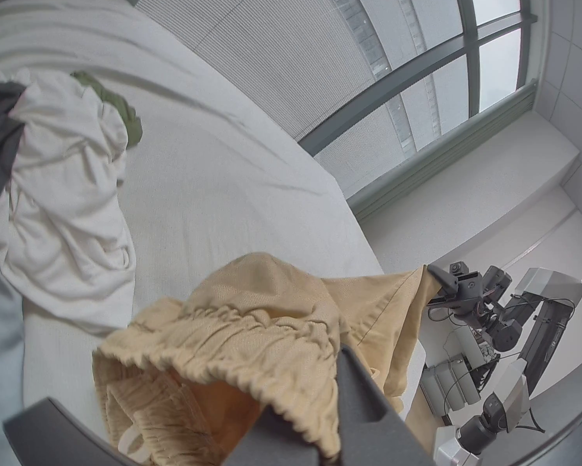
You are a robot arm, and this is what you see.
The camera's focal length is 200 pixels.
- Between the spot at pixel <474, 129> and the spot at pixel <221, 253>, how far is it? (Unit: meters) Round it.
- 2.38m
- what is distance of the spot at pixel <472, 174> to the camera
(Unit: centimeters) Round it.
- 155cm
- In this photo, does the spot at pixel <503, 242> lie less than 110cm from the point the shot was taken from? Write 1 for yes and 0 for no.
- 0
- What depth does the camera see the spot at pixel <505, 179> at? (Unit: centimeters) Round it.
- 132cm
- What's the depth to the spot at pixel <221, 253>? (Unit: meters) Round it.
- 0.29m
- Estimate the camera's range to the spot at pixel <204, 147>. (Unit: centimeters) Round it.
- 40cm
